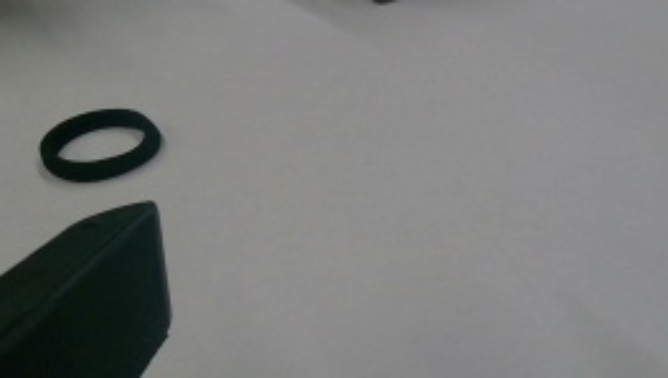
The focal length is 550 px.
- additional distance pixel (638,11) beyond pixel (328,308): 17 centimeters
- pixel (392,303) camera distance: 17 centimeters
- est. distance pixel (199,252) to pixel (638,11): 32 centimeters
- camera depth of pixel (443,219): 20 centimeters
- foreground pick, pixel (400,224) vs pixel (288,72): pixel (400,224)
